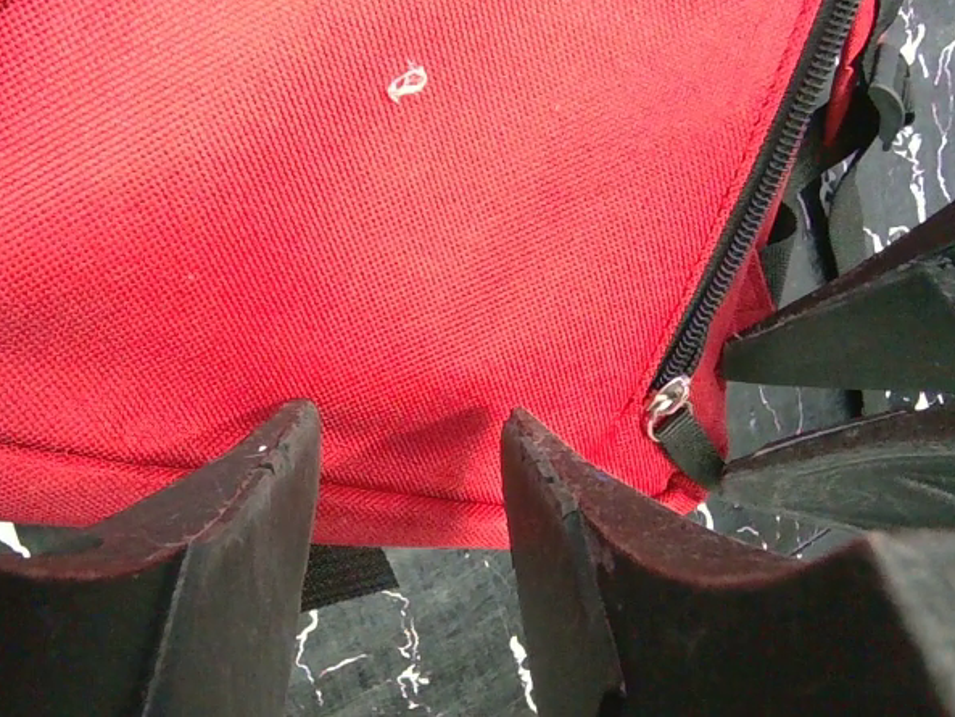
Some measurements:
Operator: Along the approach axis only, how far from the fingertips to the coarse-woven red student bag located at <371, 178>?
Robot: ~0.9 inches.
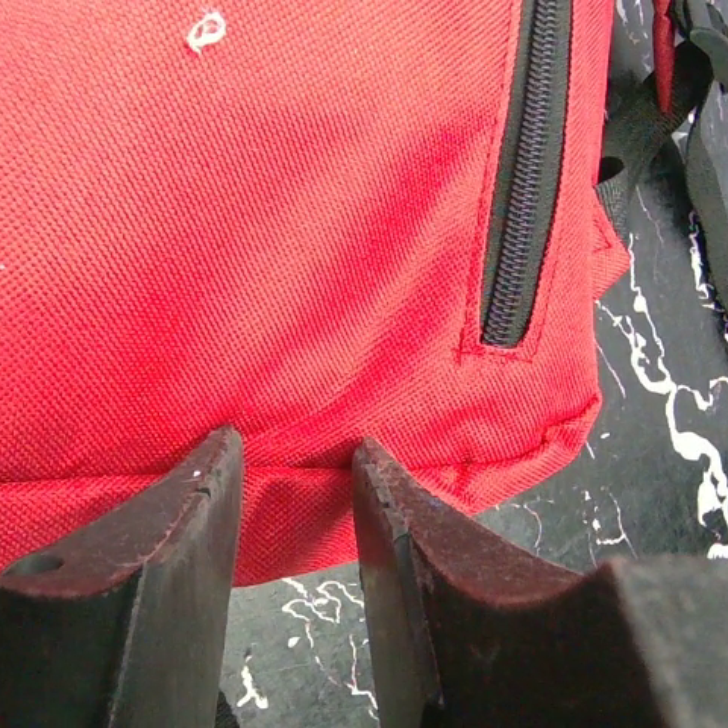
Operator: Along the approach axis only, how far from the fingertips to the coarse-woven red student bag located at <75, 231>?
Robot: ~0.5 inches.
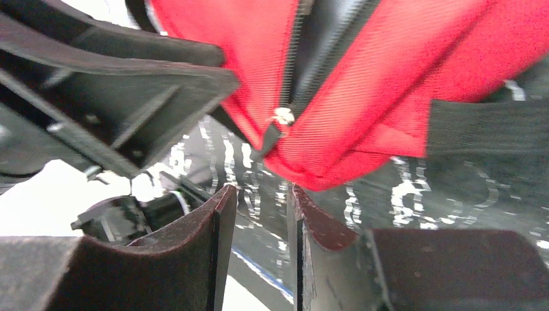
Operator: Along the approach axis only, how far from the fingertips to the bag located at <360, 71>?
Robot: ~0.8 inches.
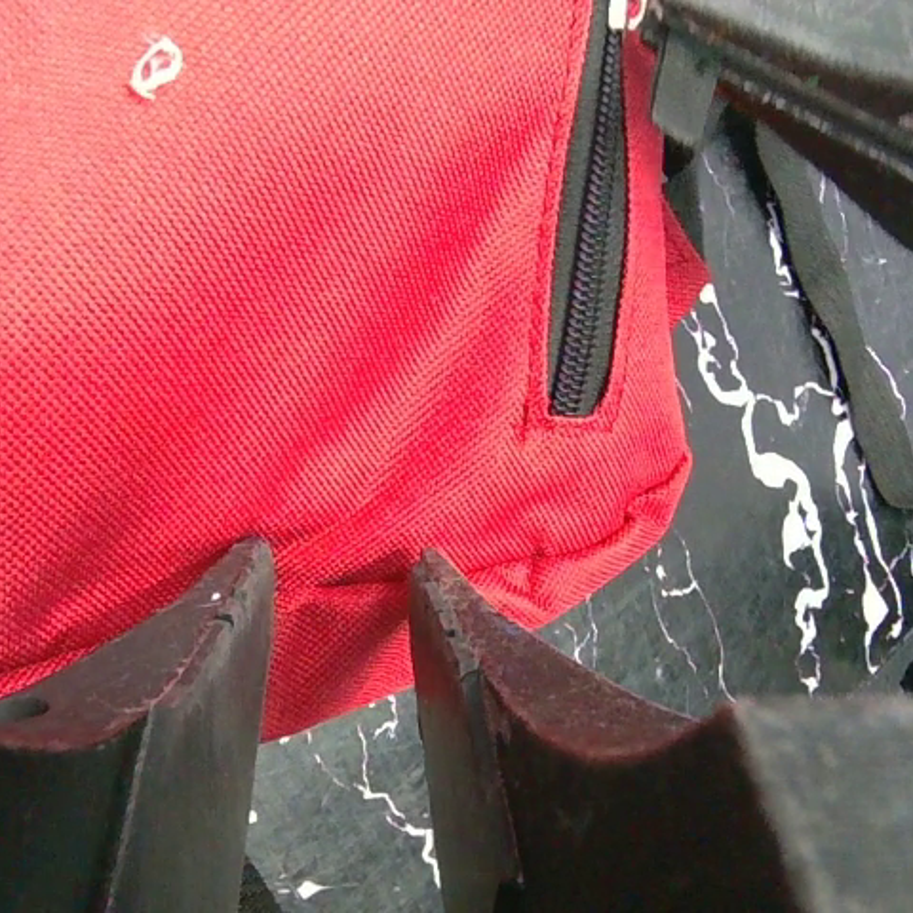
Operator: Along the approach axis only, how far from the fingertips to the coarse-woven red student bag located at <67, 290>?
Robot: ~0.5 inches.
